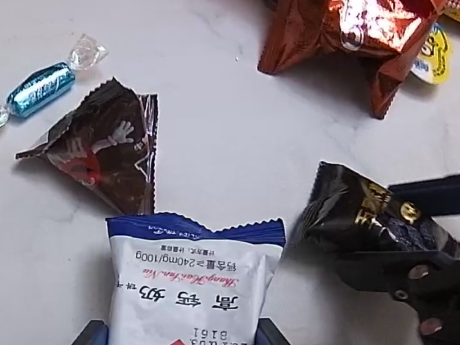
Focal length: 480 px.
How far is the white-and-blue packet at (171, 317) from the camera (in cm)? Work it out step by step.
Actual size ≈ 4.7 cm
Edges: (110, 313), (256, 323)
Size in the image = sqrt((256 - 110)^2 + (323 - 313)^2) = 146 px
Distance from the camera = focal length * actual size / size in the image = 480 * 4.7 / 146 = 15.5 cm
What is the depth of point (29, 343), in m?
0.186
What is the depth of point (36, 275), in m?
0.196
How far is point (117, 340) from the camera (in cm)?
14.7
